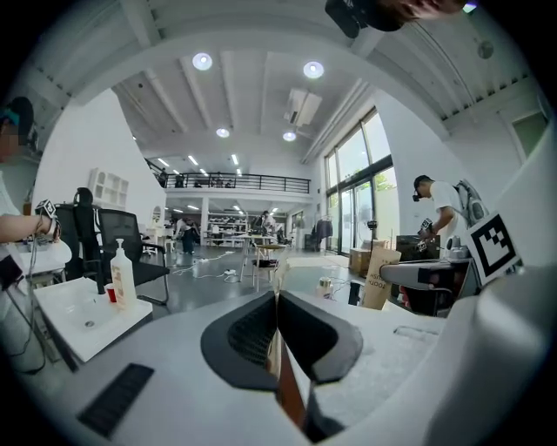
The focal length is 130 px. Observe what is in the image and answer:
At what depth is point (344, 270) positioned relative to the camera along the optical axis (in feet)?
8.83

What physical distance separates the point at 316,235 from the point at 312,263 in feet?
6.17

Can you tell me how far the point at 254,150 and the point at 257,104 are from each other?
209.4 cm

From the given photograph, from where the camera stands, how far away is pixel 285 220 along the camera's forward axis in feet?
23.06

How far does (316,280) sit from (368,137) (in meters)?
4.07

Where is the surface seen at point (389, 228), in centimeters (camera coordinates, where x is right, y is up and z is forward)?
(262.1, -10.2, 253.6)

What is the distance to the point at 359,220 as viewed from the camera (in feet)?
11.57

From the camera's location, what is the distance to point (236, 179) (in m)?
5.90

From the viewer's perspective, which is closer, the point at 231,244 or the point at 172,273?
the point at 172,273

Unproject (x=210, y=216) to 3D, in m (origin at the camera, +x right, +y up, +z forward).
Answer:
(-3.142, 0.368, 5.776)

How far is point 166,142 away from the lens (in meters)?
4.78

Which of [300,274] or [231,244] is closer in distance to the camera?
[300,274]

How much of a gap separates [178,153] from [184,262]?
226.00 inches

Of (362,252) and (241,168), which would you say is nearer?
(362,252)

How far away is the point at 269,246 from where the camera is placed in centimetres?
151.1

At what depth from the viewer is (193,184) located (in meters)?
5.68

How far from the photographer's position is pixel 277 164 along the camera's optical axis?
6.01 m

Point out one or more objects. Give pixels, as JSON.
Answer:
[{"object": "thin toothbrush", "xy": [278, 284]}]
